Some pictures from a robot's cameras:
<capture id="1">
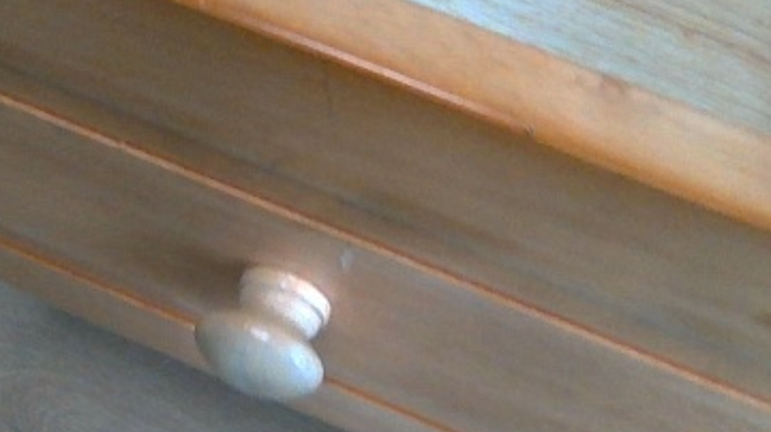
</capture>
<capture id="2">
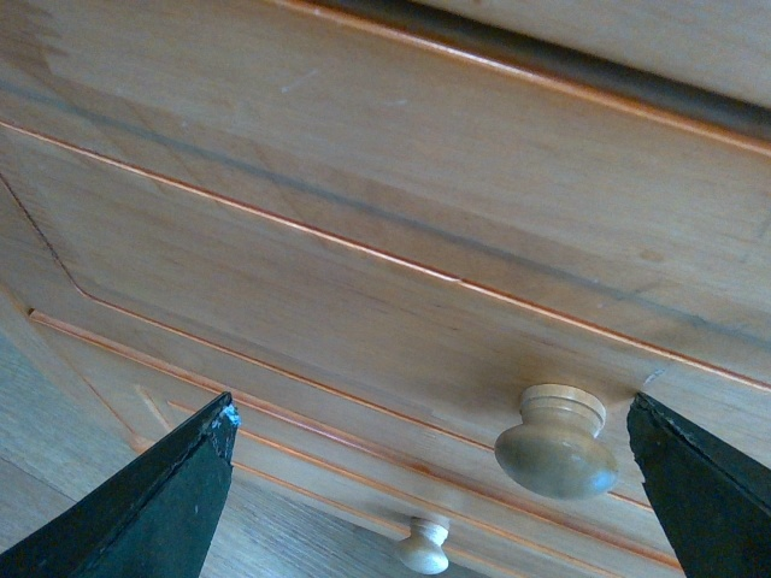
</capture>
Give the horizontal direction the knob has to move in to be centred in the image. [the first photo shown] Right.
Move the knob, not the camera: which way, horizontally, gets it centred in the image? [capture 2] Left.
